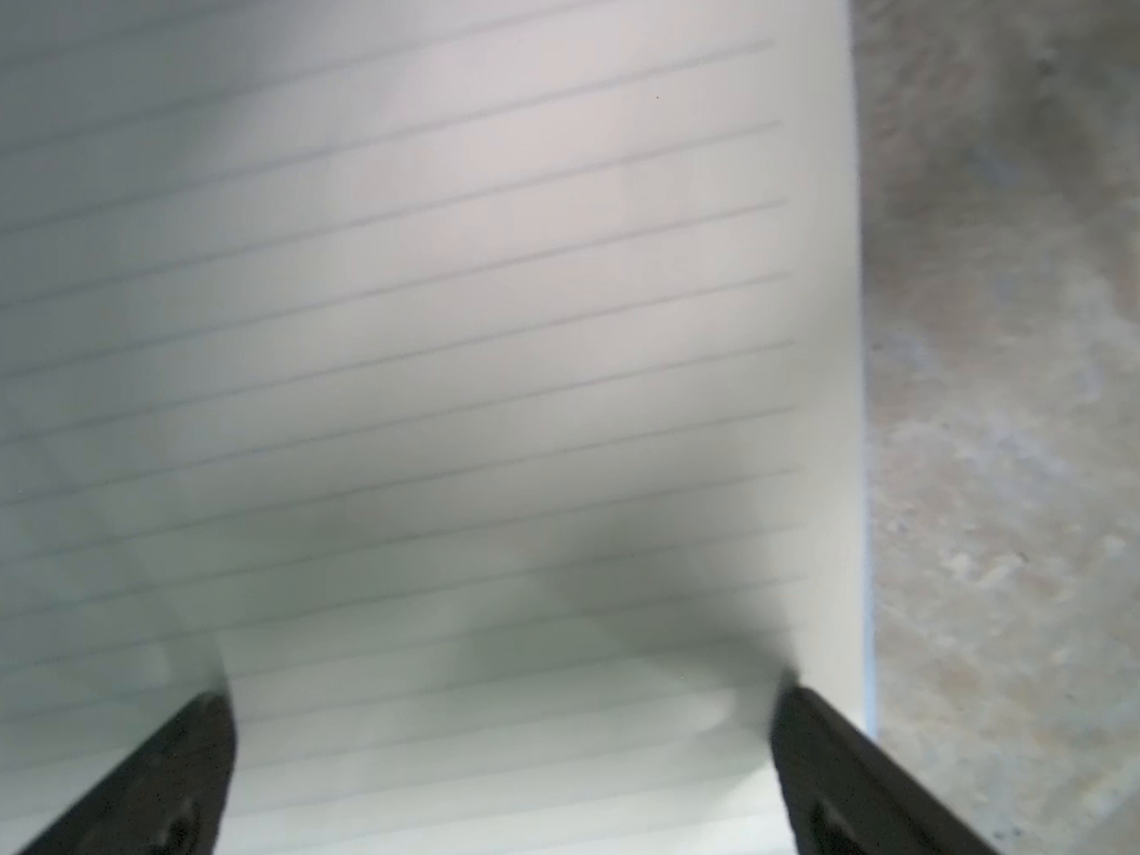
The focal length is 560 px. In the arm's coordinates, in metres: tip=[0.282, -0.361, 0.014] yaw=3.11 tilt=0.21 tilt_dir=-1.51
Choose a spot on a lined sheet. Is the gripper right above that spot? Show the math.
Lined sheet: at (318, 227)
Spot straight below the gripper: (506, 685)
Error right in the image ≈ -0.025 m
Error up in the image ≈ 0.073 m
Image right, in the arm's axes = (cos(yaw), sin(yaw)) = (cos(3.11), sin(3.11)) = (-1.000, 0.032)
Image up, in the arm's axes = (-sin(yaw), cos(yaw)) = (-0.032, -1.000)
Move = error right × image right + error up × image up = -0.025 × (-1.000, 0.032) + 0.073 × (-0.032, -1.000) = (0.023, -0.074) m
Goal = tip + move = (0.282, -0.361) + (0.023, -0.074) = (0.305, -0.435) m
Length of the move = √(0.023² + (-0.074)²) = 0.077 m
Lined up (within 0.02 m)? 0.077 ≥ 0.02, so no
